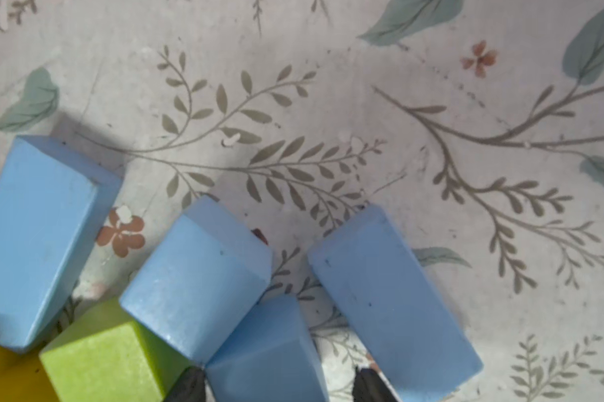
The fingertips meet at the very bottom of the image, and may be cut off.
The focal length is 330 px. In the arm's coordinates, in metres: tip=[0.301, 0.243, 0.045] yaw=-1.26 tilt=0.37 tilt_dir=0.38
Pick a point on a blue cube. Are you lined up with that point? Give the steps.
Blue cube: at (202, 278)
Where the gripper would land: (282, 389)
Gap right in the picture ≈ -0.023 m
Gap up in the picture ≈ 0.030 m
Picture right, in the arm's axes = (cos(yaw), sin(yaw)) = (cos(-1.26), sin(-1.26)) = (0.306, -0.952)
Picture up, in the arm's axes = (-sin(yaw), cos(yaw)) = (0.952, 0.306)
Move = gap right × picture right + gap up × picture up = -0.023 × (0.306, -0.952) + 0.030 × (0.952, 0.306) = (0.022, 0.031) m
Target = tip + move = (0.301, 0.243) + (0.022, 0.031) = (0.323, 0.274) m
Distance to move = √(0.022² + 0.031²) = 0.038 m
Lined up (within 0.02 m)? 0.038 ≥ 0.02, so no
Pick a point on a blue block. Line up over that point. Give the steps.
Blue block: at (52, 196)
Where the gripper would land: (282, 389)
Gap right in the picture ≈ -0.071 m
Gap up in the picture ≈ 0.050 m
Picture right, in the arm's axes = (cos(yaw), sin(yaw)) = (cos(-1.26), sin(-1.26)) = (0.306, -0.952)
Picture up, in the arm's axes = (-sin(yaw), cos(yaw)) = (0.952, 0.306)
Move = gap right × picture right + gap up × picture up = -0.071 × (0.306, -0.952) + 0.050 × (0.952, 0.306) = (0.026, 0.083) m
Target = tip + move = (0.301, 0.243) + (0.026, 0.083) = (0.327, 0.326) m
Distance to move = √(0.026² + 0.083²) = 0.087 m
Lined up before moving (within 0.02 m)? 0.087 ≥ 0.02, so no
